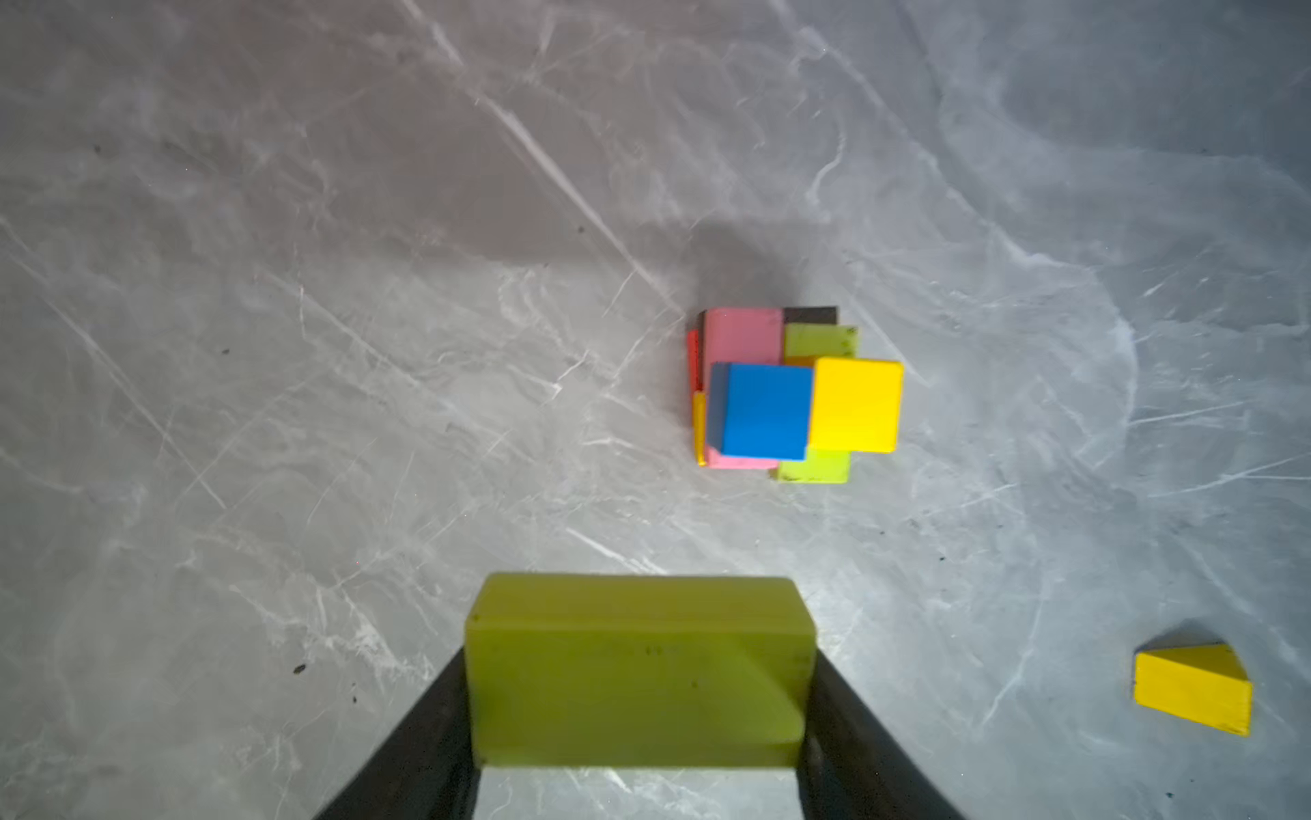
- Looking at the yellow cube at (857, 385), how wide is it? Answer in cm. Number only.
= 3.0
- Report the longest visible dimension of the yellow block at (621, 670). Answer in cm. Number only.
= 6.1
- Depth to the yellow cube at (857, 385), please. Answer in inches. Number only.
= 6.1
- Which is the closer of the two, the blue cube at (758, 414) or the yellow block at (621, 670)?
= yellow block
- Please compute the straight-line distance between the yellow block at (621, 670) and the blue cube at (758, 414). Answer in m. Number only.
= 0.095
